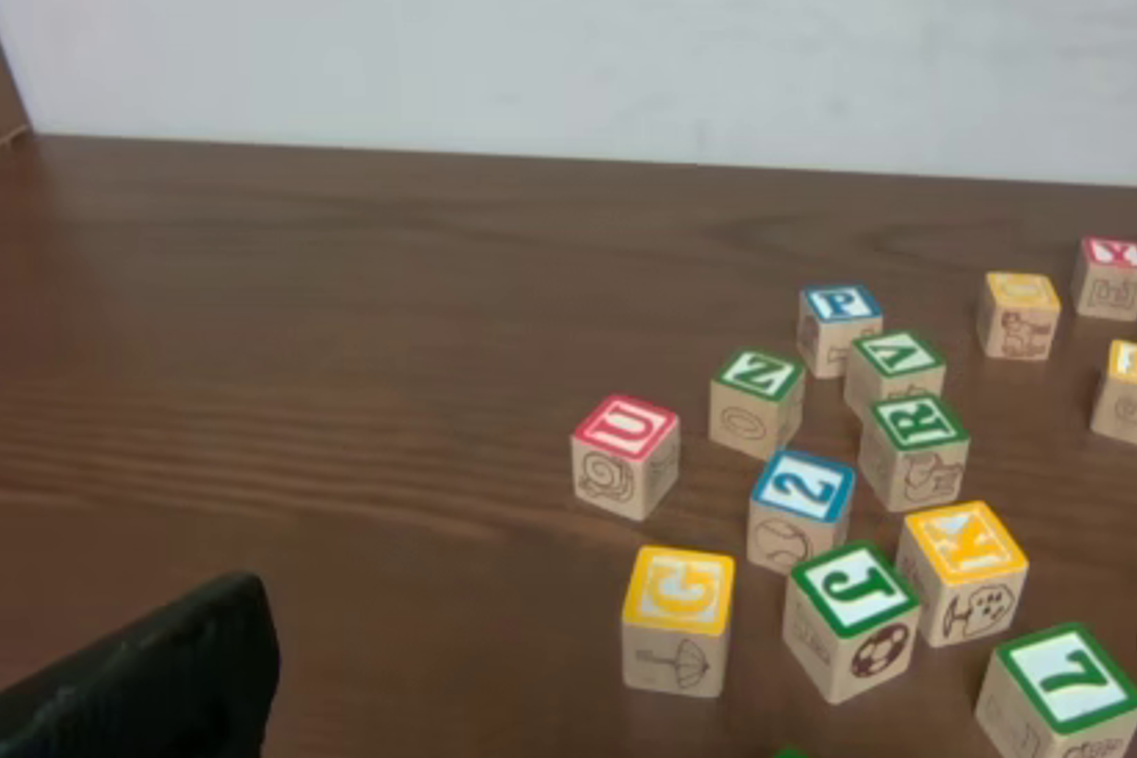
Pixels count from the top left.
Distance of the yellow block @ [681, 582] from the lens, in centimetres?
Roughly 26.8 centimetres
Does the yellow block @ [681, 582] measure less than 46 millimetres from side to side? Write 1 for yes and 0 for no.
1
